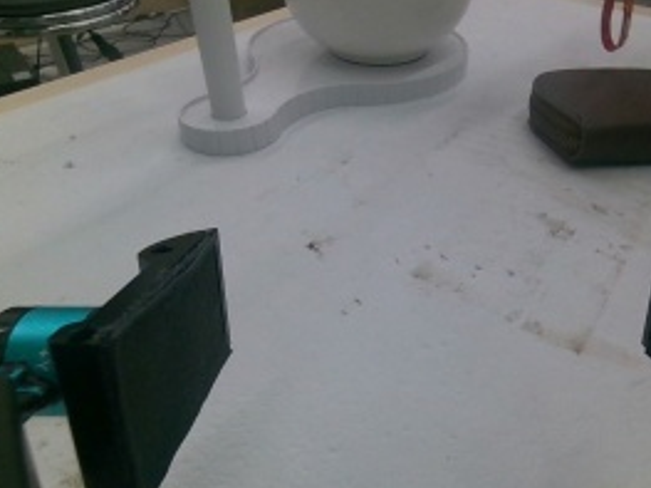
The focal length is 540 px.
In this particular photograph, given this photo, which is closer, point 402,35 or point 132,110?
point 402,35

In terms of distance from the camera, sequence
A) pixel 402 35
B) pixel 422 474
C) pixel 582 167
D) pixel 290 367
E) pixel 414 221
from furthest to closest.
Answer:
pixel 402 35 > pixel 582 167 > pixel 414 221 > pixel 290 367 > pixel 422 474

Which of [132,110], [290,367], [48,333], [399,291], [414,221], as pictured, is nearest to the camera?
[48,333]

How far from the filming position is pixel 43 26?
1045 millimetres

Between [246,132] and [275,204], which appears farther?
[246,132]

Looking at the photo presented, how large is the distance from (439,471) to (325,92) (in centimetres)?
26.5

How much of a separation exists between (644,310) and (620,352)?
3.0 centimetres

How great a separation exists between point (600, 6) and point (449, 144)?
0.408 metres

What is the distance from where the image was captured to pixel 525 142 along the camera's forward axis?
0.324 meters

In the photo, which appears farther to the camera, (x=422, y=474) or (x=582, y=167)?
(x=582, y=167)

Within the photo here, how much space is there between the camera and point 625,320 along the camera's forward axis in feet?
0.665

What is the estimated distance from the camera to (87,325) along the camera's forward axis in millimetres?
73

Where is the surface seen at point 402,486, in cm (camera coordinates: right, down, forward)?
(2.3, 7.2, 15.6)

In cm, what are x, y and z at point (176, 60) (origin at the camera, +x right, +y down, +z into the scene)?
(-11.6, -14.6, 44.6)

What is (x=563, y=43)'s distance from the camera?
0.476m

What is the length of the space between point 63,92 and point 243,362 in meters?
0.292

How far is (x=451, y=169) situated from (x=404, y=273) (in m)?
0.096

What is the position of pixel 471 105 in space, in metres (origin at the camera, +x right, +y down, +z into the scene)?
(0.103, -0.097, 0.370)

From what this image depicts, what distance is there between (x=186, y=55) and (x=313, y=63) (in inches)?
4.88

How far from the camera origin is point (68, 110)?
0.376m

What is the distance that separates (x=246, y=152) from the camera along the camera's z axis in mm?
321

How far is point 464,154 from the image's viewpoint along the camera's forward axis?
0.315 meters

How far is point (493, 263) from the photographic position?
23.5 centimetres
